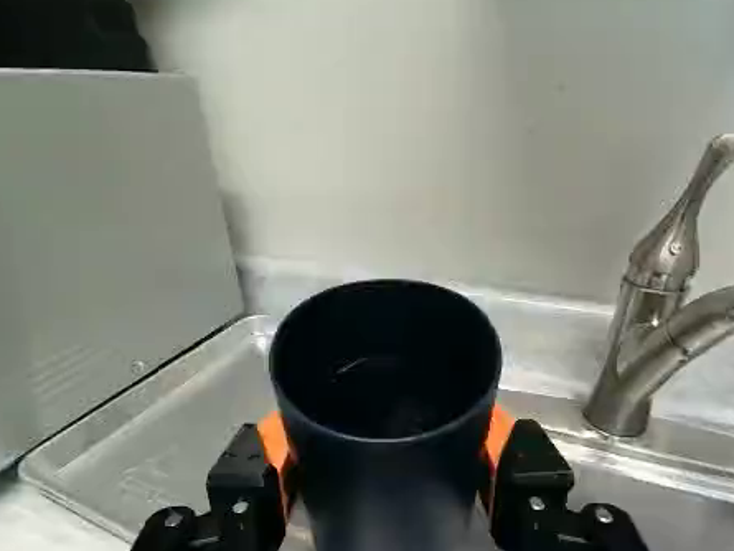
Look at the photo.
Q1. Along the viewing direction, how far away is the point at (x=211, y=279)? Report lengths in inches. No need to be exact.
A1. 21 in

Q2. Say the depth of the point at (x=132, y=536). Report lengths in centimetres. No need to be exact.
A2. 28 cm

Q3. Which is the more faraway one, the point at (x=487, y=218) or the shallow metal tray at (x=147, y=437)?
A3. the point at (x=487, y=218)

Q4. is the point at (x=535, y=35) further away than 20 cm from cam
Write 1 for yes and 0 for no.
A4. 1

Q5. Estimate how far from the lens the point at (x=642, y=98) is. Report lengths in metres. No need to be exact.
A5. 0.37 m

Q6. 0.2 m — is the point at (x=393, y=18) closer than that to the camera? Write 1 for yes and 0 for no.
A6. 0

